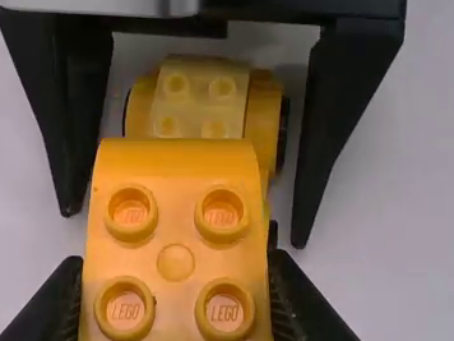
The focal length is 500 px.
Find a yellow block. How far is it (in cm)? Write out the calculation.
Location: (175, 314)
Endpoints: (83, 271), (267, 271)
Apparent size = 267 - 83 = 184 px
Actual size: about 3.2 cm
Depth = focal length * actual size / apparent size = 500 * 3.2 / 184 = 8.7 cm
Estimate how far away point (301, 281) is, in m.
0.079
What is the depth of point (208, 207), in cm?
9.3
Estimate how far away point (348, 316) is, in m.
0.168
